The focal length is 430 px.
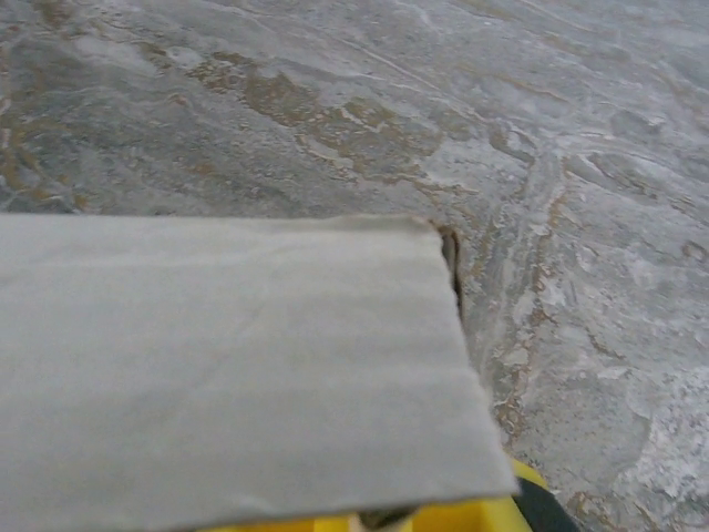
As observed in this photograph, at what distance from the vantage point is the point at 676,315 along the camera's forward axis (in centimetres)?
19.7

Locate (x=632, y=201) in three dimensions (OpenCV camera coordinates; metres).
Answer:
(0.141, -0.033, 0.220)

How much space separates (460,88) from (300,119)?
0.089m

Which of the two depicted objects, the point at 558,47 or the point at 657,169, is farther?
the point at 558,47

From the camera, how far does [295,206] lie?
185 mm

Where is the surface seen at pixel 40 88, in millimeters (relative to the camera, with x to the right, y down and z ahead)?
(-137, -78, 186)

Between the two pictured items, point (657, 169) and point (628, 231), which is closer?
point (628, 231)

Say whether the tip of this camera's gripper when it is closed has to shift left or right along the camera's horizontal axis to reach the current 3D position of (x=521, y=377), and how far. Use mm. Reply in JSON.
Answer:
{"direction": "right", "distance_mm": 65}

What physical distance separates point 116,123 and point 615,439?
0.801 feet

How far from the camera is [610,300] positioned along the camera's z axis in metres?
0.194

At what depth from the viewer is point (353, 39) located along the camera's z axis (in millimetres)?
231

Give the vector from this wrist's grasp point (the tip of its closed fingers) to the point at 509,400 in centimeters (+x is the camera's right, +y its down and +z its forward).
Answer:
(5.9, 1.7, 7.4)

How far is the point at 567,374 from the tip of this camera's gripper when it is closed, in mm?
120

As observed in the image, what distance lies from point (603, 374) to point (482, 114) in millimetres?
137

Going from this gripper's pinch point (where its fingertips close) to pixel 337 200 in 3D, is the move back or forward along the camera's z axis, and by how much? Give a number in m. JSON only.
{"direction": "forward", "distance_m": 0.096}

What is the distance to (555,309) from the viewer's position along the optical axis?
187 mm

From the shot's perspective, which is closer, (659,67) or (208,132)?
(208,132)

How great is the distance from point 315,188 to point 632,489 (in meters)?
0.173

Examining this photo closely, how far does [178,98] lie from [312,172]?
0.234 ft

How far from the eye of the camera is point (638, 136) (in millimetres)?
239

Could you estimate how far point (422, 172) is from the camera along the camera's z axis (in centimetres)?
20.4

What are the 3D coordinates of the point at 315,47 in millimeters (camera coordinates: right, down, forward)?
(-21, -114, 223)

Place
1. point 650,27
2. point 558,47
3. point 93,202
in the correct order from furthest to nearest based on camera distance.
point 650,27 > point 558,47 > point 93,202

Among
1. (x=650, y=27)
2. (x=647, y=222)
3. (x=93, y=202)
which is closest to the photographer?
(x=93, y=202)

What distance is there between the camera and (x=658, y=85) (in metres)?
0.260

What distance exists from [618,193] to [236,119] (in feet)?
0.633

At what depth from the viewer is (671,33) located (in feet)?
0.928
